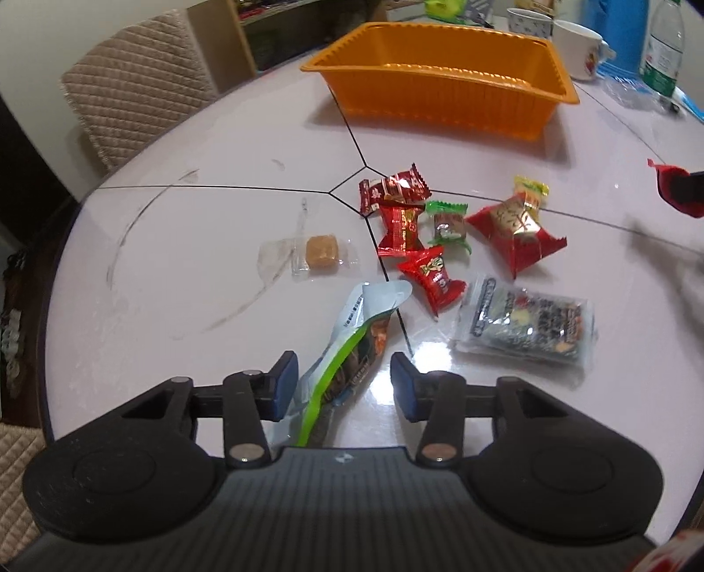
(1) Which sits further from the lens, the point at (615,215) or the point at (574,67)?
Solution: Farther: the point at (574,67)
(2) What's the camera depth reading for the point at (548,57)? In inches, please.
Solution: Looks like 10.8 inches.
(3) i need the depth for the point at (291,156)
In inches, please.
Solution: Looks like 12.4 inches.
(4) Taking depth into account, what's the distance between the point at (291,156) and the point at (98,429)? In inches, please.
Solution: About 11.9 inches, straight-line.
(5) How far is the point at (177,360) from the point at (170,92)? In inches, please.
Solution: roughly 39.2 inches
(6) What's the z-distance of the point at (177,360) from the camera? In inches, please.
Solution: Approximately 8.3 inches.
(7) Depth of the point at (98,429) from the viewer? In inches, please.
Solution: It's about 2.2 inches away.
